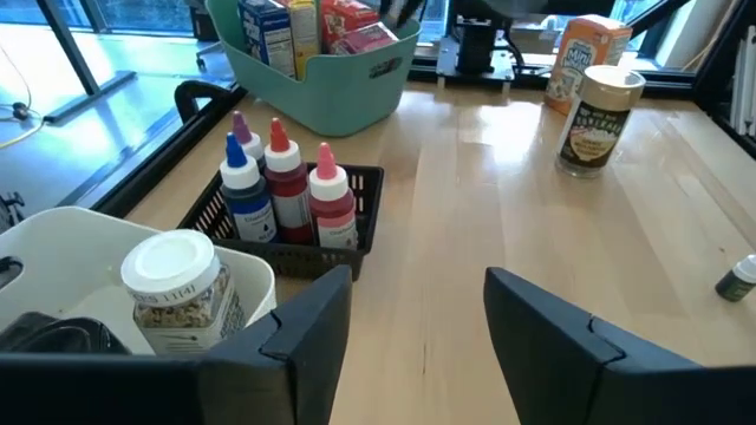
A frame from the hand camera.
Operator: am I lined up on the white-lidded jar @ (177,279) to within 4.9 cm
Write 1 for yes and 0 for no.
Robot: 0
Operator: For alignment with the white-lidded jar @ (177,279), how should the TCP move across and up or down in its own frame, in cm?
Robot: It's 10.9 cm left and 3.6 cm down.
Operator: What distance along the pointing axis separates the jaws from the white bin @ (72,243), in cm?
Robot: Around 16.1 cm to go.
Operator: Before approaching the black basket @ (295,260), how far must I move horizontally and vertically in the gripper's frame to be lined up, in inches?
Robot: It's 3.1 in left and 3.2 in down.
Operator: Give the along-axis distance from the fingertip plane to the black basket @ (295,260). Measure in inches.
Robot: Around 7.0 in to go.
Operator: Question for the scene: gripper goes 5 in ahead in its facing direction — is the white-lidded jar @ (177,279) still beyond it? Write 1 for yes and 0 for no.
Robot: 0
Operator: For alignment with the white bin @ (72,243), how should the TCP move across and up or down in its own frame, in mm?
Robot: The gripper should go 242 mm left and 60 mm down.
